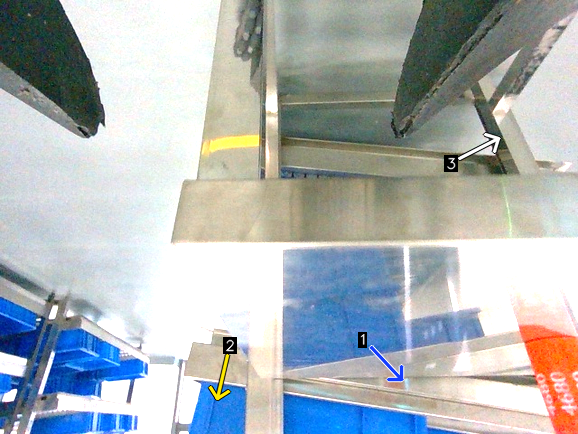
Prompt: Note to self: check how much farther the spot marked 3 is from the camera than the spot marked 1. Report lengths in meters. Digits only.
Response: 0.208

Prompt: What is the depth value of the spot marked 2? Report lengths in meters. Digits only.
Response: 0.721

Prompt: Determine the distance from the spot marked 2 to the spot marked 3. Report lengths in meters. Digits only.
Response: 0.878

